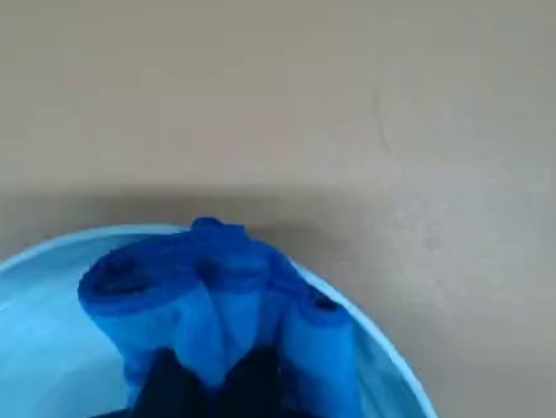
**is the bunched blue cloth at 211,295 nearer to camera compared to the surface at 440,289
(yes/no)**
yes

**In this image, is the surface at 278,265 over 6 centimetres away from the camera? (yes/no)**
yes

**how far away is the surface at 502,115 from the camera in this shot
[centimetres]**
About 18.2 centimetres from the camera.

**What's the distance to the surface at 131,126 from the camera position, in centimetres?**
It's about 18.4 centimetres away.

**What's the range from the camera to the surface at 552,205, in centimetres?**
Its depth is about 18.0 centimetres.

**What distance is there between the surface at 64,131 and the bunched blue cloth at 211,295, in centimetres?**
Close to 9.6 centimetres.

